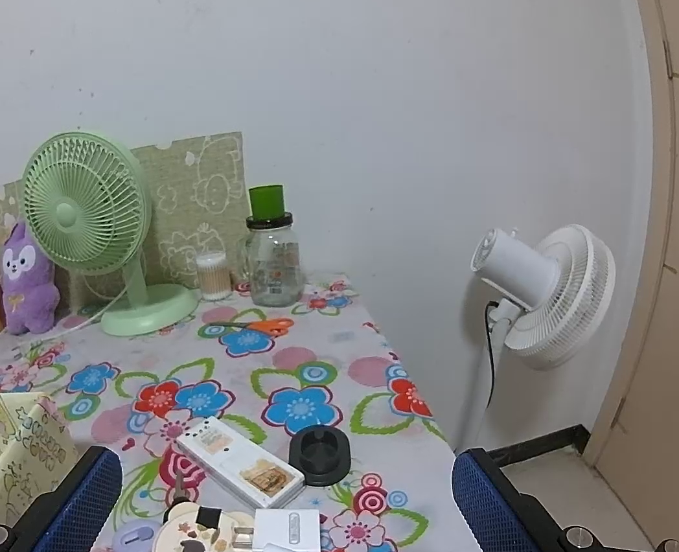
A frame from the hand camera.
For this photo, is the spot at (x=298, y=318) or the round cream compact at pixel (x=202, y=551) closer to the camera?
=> The closer one is the round cream compact at pixel (x=202, y=551).
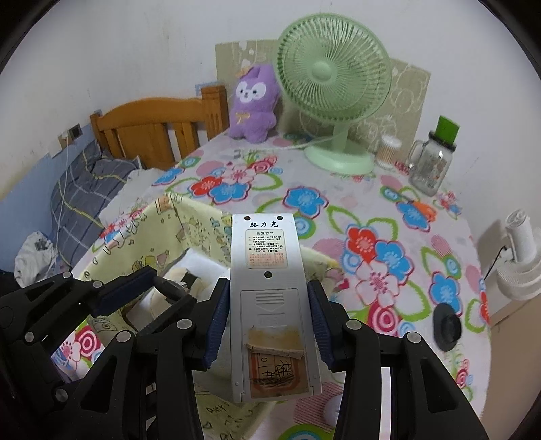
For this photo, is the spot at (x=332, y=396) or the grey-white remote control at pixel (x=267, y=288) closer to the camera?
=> The closer one is the grey-white remote control at pixel (x=267, y=288).
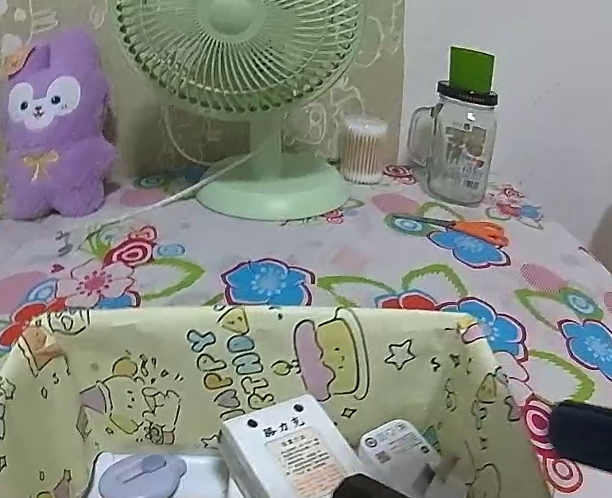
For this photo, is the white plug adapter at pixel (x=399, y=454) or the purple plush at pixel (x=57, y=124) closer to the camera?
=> The closer one is the white plug adapter.
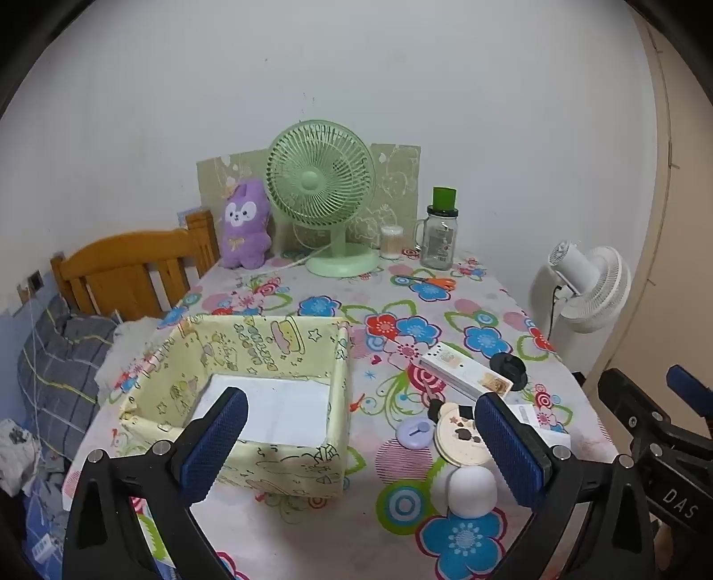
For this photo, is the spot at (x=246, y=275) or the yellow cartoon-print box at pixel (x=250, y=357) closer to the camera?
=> The closer one is the yellow cartoon-print box at pixel (x=250, y=357).
